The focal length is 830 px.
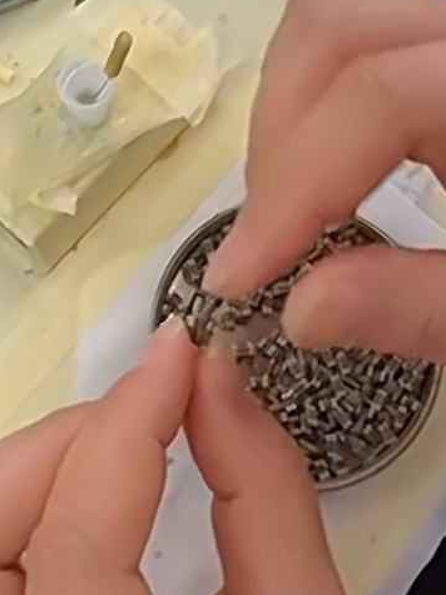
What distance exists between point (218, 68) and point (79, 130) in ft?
0.14

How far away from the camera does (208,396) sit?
15.3cm

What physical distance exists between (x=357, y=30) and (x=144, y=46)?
93 mm

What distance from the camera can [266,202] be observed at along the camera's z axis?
141 millimetres

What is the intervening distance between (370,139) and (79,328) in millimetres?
131

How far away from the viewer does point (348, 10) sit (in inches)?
5.91

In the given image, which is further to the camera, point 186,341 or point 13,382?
point 13,382

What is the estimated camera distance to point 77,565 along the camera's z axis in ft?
0.43

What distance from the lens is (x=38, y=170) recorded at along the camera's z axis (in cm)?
21.6

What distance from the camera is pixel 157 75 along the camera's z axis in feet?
0.73

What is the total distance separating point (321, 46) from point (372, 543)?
14.3 centimetres

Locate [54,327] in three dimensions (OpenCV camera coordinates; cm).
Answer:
(-4.9, 0.8, 24.0)

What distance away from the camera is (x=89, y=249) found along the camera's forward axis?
0.811 feet

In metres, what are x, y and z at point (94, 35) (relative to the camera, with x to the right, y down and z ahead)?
(-0.036, -0.074, 0.225)

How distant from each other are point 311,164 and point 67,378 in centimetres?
12.2

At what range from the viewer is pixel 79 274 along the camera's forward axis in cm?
24.5

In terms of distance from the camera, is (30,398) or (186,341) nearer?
(186,341)

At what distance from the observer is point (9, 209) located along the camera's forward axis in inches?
8.26

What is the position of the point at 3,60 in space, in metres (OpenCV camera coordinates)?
(-0.071, -0.076, 0.256)
